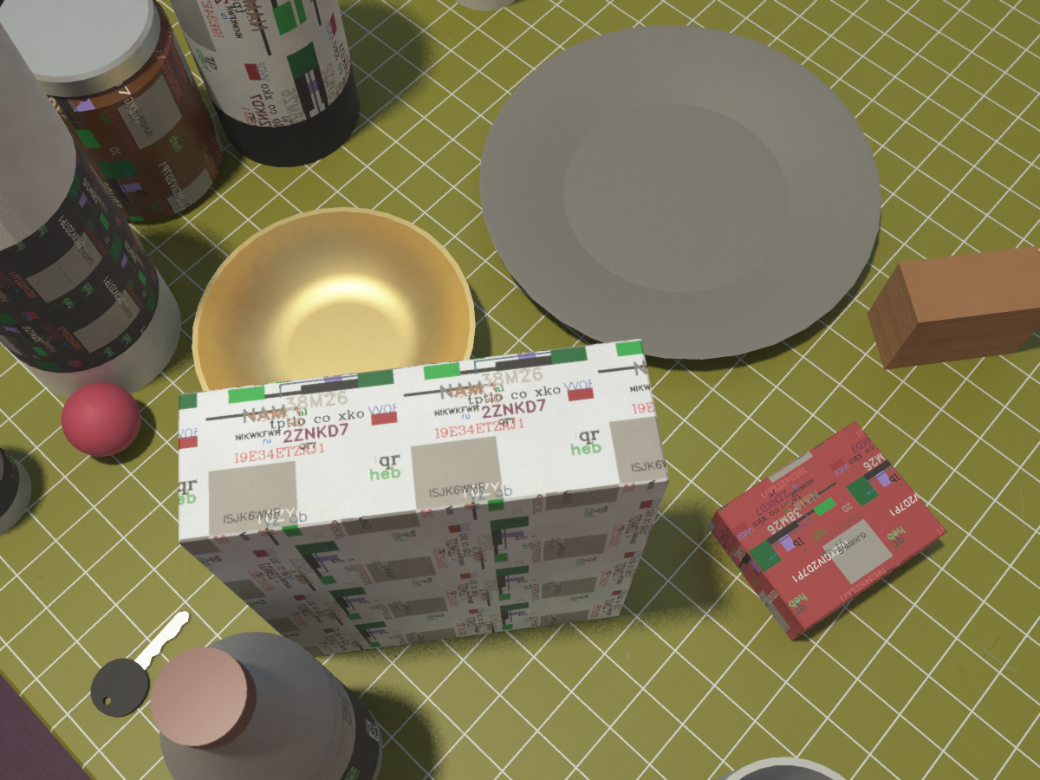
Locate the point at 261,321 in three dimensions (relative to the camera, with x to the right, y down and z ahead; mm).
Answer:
(-148, -39, 600)

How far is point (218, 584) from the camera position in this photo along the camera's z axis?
1.798 feet

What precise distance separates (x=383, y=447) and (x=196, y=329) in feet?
0.848

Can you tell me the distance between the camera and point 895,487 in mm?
536

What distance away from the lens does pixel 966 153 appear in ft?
2.148

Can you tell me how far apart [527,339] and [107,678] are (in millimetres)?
284

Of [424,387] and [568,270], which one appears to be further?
[568,270]

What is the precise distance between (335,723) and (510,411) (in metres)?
0.137

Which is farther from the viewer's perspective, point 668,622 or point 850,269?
point 850,269

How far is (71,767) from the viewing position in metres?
1.394

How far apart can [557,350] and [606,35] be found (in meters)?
0.376

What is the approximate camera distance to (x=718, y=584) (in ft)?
1.792

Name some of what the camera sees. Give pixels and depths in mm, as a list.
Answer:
- jar (122, 97): 542 mm
- plate (680, 191): 640 mm

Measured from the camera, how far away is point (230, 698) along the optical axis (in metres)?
0.328

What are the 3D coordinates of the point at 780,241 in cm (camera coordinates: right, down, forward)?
(15.5, -8.8, 62.5)

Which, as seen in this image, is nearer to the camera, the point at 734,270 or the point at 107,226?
the point at 107,226

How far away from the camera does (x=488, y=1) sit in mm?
696

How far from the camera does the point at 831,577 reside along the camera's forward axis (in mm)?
517
